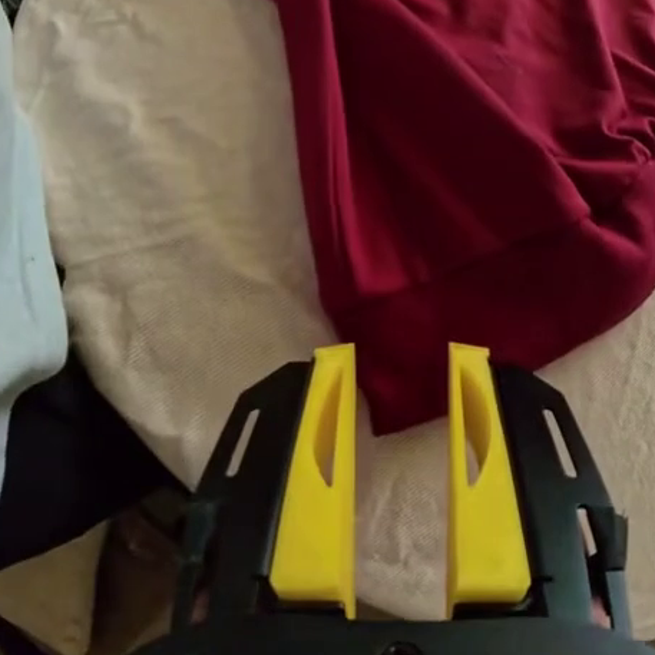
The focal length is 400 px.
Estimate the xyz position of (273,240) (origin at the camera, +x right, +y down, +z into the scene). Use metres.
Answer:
(-0.025, -0.039, 0.179)

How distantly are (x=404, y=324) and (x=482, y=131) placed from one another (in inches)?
3.95

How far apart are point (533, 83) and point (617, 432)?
20.5 centimetres

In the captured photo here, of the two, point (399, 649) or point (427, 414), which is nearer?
point (399, 649)

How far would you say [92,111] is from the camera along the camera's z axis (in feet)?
0.613

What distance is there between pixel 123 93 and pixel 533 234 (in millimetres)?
228

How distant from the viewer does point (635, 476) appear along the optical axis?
17.0cm

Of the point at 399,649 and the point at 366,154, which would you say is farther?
the point at 366,154

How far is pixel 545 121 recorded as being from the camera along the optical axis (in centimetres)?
18.5

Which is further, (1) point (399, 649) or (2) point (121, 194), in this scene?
(2) point (121, 194)

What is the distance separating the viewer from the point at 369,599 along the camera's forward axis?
163 mm

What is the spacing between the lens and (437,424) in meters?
0.172

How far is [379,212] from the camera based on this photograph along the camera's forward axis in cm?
18.0

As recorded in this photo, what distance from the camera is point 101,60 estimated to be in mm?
191

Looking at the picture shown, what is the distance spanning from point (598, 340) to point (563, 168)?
3.72 inches

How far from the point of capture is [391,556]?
0.539 feet

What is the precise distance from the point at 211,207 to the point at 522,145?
0.148 m

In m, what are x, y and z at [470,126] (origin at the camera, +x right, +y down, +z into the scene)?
(0.065, -0.097, 0.170)

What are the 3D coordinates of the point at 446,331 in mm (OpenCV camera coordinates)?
(52, 2, 170)

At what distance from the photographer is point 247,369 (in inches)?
6.76

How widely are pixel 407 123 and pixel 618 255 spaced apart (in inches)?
4.83
